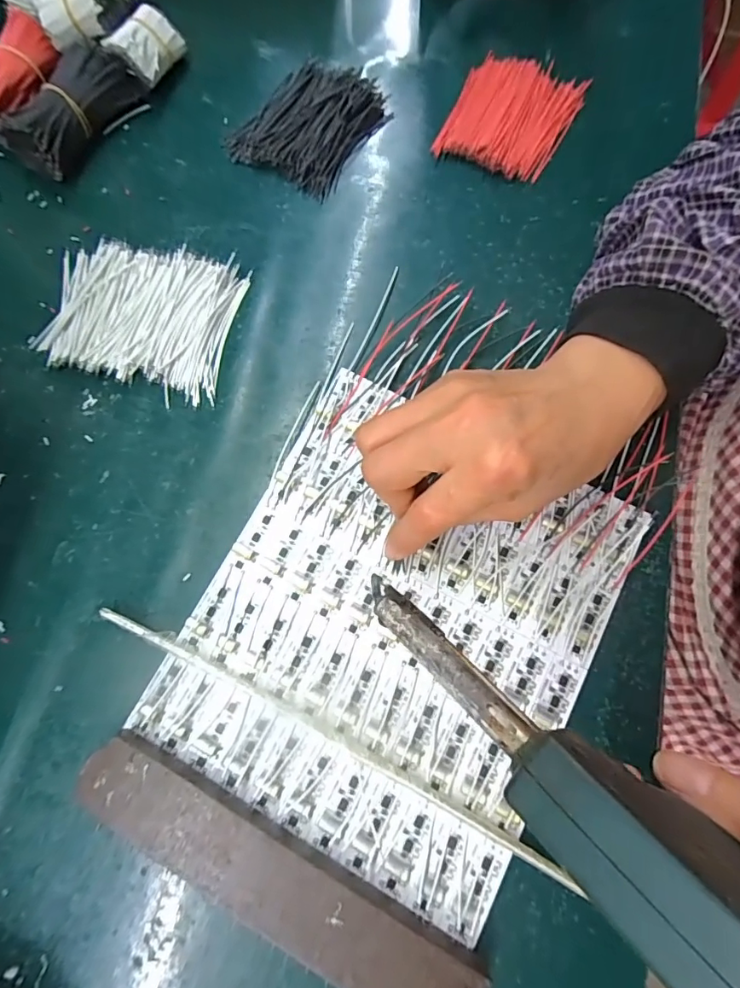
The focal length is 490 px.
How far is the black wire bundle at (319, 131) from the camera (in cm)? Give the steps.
Edges: (356, 70), (273, 172)
Real size ≈ 9.3 cm
Size in pixels = √((356 - 273)² + (172 - 70)²) = 132 px
Depth = focal length · real size / size in pixels = 490 · 9.3 / 132 = 34.5 cm
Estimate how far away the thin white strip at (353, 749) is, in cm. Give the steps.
Edges: (110, 611), (570, 878)
Real size ≈ 26.4 cm
Size in pixels = √((570 - 110)² + (878 - 611)²) = 532 px
Depth = focal length · real size / size in pixels = 490 · 26.4 / 532 = 24.3 cm
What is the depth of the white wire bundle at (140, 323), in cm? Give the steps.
Edges: (30, 341), (215, 398)
Real size ≈ 12.3 cm
Size in pixels = √((215 - 30)² + (398 - 341)²) = 194 px
Depth = focal length · real size / size in pixels = 490 · 12.3 / 194 = 31.1 cm
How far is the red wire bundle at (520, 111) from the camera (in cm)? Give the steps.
Edges: (459, 93), (566, 134)
Real size ≈ 8.0 cm
Size in pixels = √((566 - 459)² + (134 - 93)²) = 115 px
Depth = focal length · real size / size in pixels = 490 · 8.0 / 115 = 34.1 cm
